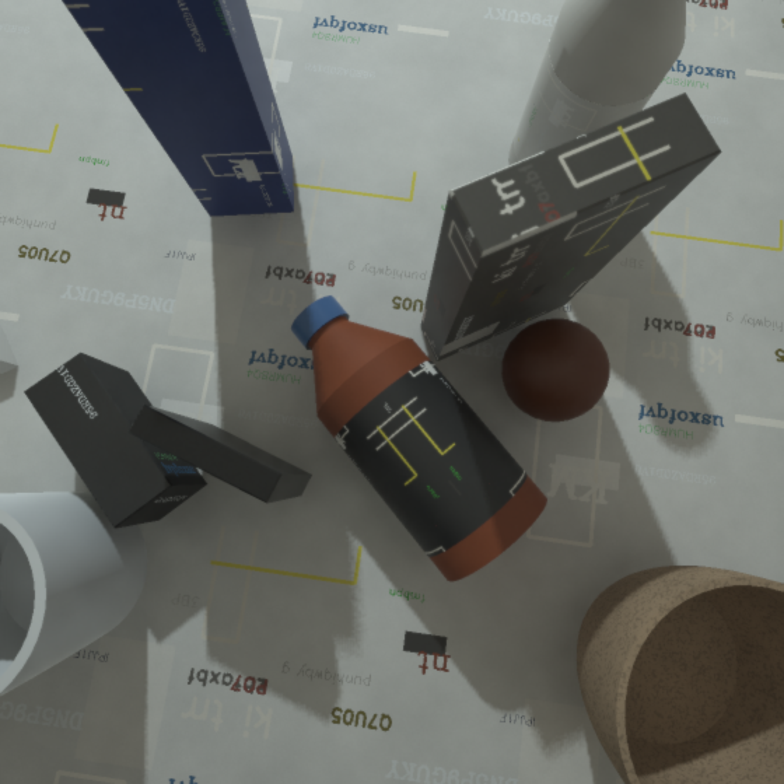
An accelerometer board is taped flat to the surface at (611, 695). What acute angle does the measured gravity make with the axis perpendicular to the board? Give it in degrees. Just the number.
89

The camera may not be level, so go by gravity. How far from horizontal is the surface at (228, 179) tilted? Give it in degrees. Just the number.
90

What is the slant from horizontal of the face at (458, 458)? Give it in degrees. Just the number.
13

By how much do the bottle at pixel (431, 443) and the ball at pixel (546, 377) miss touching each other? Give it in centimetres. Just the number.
2.2

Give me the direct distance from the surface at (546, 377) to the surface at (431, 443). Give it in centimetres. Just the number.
6.9

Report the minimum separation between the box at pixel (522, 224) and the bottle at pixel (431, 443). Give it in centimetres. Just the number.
1.0

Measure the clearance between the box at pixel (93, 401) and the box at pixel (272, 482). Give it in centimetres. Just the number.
1.0

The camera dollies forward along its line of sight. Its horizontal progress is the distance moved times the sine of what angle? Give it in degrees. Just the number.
9

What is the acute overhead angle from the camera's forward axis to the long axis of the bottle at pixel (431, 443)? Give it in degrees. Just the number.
41

